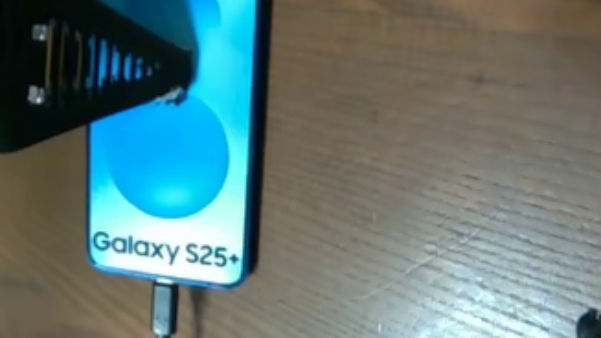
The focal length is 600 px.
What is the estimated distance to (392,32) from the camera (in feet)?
0.697

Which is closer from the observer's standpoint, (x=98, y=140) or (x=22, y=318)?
(x=98, y=140)

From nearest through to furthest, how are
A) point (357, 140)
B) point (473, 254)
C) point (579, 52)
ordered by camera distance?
point (579, 52)
point (473, 254)
point (357, 140)

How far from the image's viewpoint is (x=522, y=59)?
7.49 inches

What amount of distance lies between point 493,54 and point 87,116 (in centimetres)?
14.4

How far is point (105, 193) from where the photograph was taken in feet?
0.896

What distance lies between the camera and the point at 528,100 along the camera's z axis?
0.624ft

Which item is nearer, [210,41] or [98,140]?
[210,41]

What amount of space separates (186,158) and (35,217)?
5.81 inches

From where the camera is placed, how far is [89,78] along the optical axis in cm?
21.8

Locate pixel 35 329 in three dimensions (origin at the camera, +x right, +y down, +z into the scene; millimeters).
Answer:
(-166, 100, 359)

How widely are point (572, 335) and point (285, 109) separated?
128mm

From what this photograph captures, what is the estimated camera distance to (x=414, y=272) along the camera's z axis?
0.216 metres

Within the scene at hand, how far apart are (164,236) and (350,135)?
99 mm

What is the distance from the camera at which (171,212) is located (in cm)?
26.1

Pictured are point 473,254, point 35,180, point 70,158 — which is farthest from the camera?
point 35,180

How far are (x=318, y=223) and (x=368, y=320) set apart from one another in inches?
1.64

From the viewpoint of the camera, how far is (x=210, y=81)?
24.7 centimetres

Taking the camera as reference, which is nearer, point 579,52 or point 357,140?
point 579,52

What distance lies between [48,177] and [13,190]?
40 millimetres

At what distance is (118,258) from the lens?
275 millimetres

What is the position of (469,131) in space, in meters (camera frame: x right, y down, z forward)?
(0.055, -0.012, 0.201)

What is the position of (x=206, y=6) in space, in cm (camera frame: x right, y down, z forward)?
(-3.9, -6.7, 24.3)
